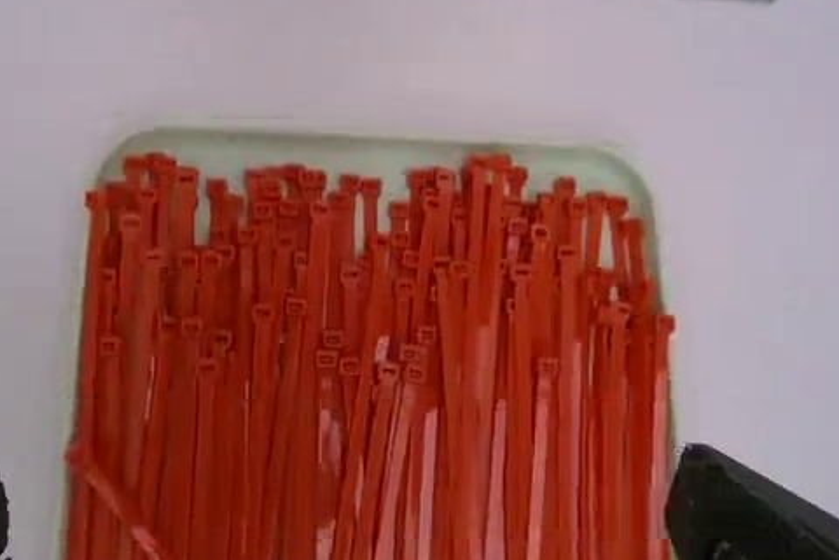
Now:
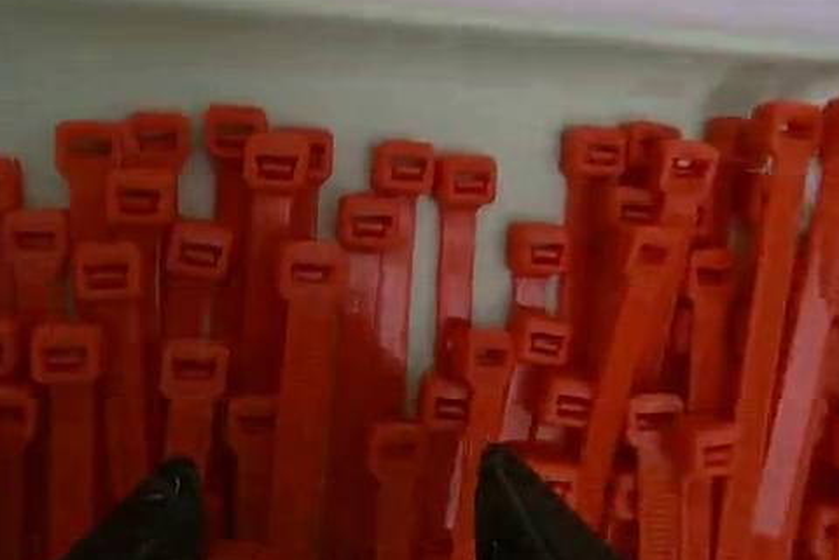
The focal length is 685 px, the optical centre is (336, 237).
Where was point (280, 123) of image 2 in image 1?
[309, 169]
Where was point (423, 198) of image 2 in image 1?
[358, 193]
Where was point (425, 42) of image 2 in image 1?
[357, 143]
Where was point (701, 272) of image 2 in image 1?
[457, 215]
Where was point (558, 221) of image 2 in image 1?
[407, 200]
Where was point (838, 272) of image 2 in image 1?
[501, 215]
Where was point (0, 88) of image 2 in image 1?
[223, 159]
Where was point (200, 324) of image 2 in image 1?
[284, 230]
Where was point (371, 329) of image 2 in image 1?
[341, 235]
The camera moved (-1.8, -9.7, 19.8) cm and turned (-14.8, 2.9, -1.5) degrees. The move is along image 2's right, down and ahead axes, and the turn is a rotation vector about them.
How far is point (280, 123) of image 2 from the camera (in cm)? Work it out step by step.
Match in image 1: (309, 169)
Lens distortion: small
With the camera's turn undone = (309, 169) rotated by (14.8, -2.9, 1.5) degrees = (276, -21)
Shift in y = -21 − 123 = -144 px
Pixels from centre = -21 − 237 = -258 px
Depth = (focal length × move down − pixels from centre × move ahead) ÷ shift = (685 × (-9.7) − (-258) × 19.8) ÷ (-144) = (-6644.5 − (-5108.4)) ÷ (-144) = -1536.1 ÷ (-144) = 10.7 cm
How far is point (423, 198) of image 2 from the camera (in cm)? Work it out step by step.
Match in image 1: (358, 193)
Lens distortion: small
With the camera's turn undone = (358, 193) rotated by (14.8, -2.9, 1.5) degrees = (327, 8)
Shift in y = 8 − 198 = -190 px
Pixels from centre = 8 − 237 = -229 px
Depth = (focal length × move down − pixels from centre × move ahead) ÷ shift = (685 × (-9.7) − (-229) × 19.8) ÷ (-190) = (-6644.5 − (-4534.2)) ÷ (-190) = -2110.3 ÷ (-190) = 11.1 cm
